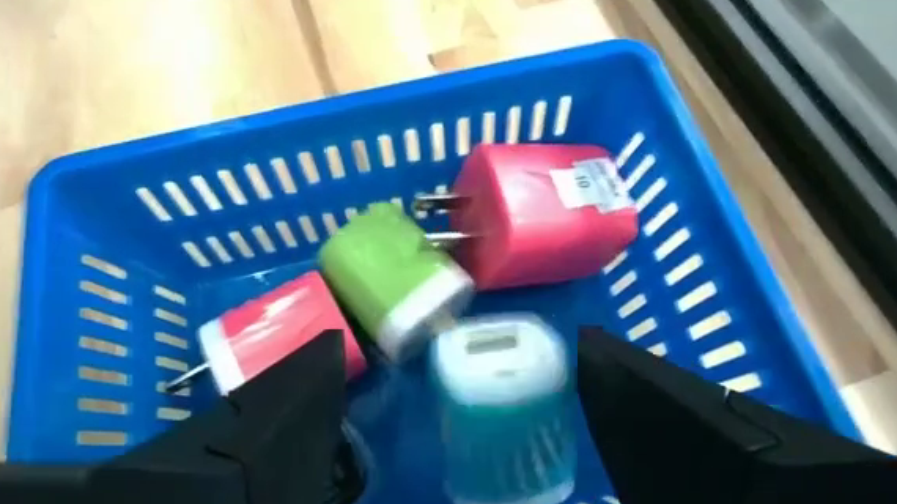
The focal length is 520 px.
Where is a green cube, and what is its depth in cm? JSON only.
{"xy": [381, 276], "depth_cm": 13.6}
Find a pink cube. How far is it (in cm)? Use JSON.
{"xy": [542, 214], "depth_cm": 12.7}
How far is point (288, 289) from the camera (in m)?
0.13
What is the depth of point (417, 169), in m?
0.14
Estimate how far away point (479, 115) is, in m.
0.13
